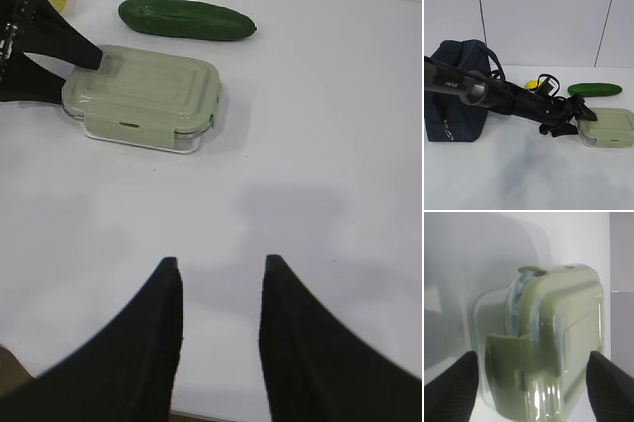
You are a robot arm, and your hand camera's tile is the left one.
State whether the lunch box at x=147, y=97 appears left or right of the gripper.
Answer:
Left.
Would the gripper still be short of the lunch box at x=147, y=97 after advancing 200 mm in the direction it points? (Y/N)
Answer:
Y.
